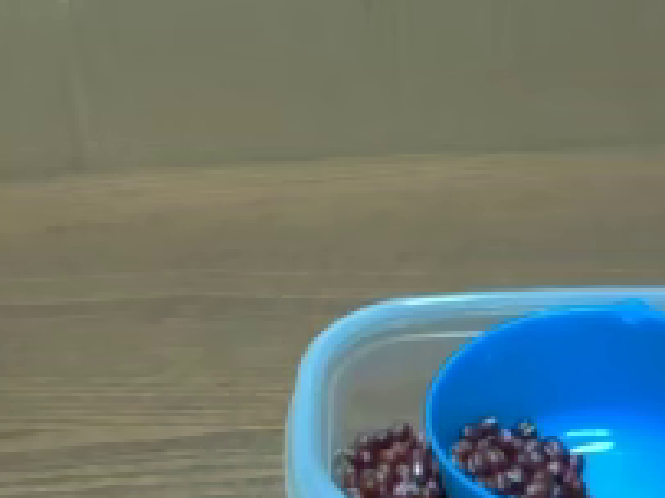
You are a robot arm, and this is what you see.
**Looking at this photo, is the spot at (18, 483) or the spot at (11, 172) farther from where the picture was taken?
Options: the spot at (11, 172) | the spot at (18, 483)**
the spot at (11, 172)

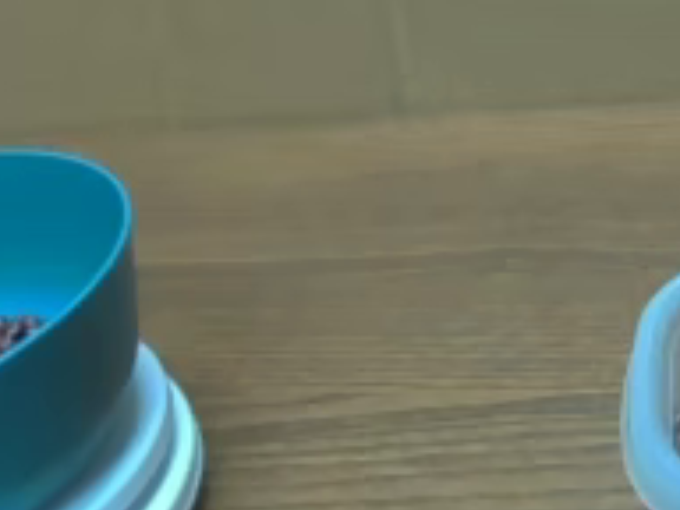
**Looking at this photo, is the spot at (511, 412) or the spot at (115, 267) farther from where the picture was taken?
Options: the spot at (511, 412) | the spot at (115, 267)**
the spot at (511, 412)

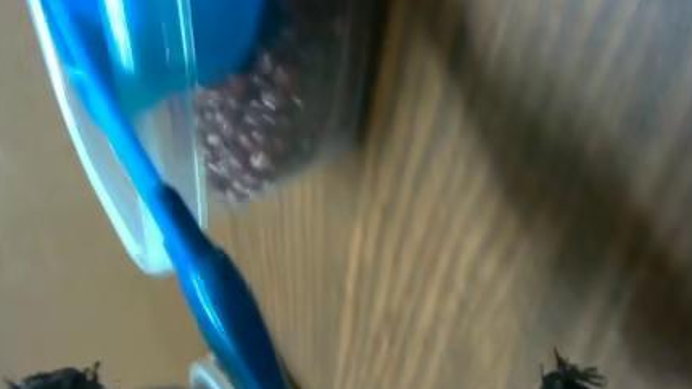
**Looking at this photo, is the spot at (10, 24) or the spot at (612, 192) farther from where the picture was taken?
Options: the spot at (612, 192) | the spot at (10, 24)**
the spot at (10, 24)

